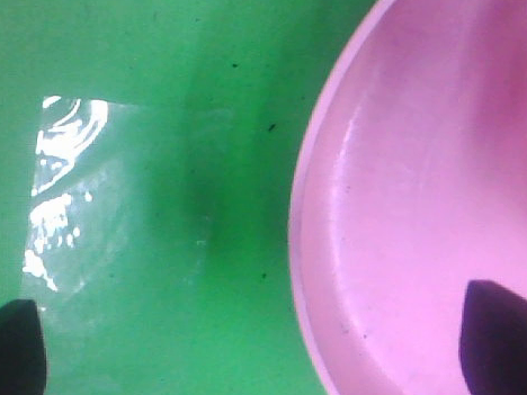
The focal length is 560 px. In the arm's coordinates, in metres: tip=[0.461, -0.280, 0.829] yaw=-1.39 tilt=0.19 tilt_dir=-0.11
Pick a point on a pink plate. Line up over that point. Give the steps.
Pink plate: pixel (420, 197)
Going straight down, the gripper lands at: (227, 238)
Offset right in the picture ≈ 0.063 m
Offset up in the picture ≈ 0.014 m
Picture right, in the arm's axes = (cos(yaw), sin(yaw)) = (cos(-1.39), sin(-1.39)) = (0.180, -0.984)
Picture up, in the arm's axes = (-sin(yaw), cos(yaw)) = (0.984, 0.180)
Move = offset right · picture right + offset up · picture up = 0.063 · (0.180, -0.984) + 0.014 · (0.984, 0.180) = (0.025, -0.059) m
Target = tip + move = (0.461, -0.280) + (0.025, -0.059) = (0.486, -0.339) m
Distance to move = √(0.025² + (-0.059)²) = 0.064 m
Lined up to begin with (within 0.02 m)? 0.064 ≥ 0.02, so no
